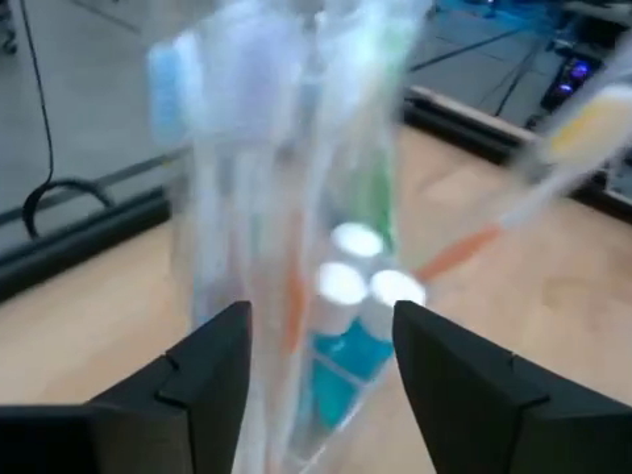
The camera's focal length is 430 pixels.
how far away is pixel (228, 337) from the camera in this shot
About 0.081 metres.
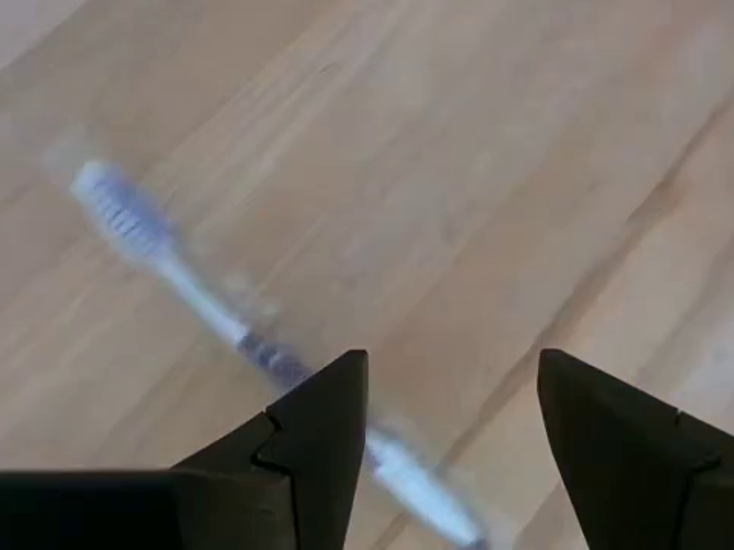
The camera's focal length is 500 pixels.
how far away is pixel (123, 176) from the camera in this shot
About 0.156 metres.
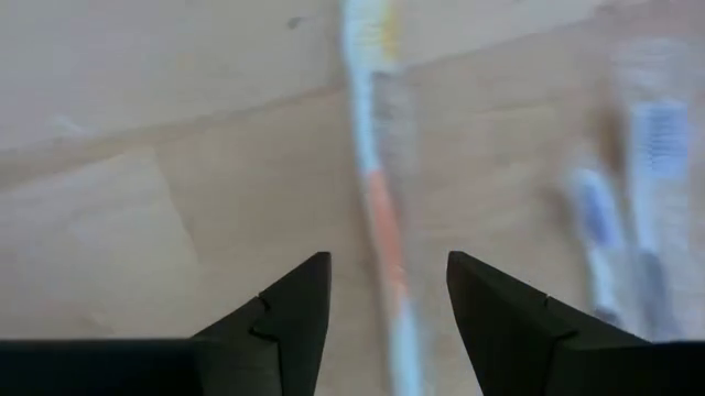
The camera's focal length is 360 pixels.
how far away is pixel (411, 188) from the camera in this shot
About 0.144 metres.
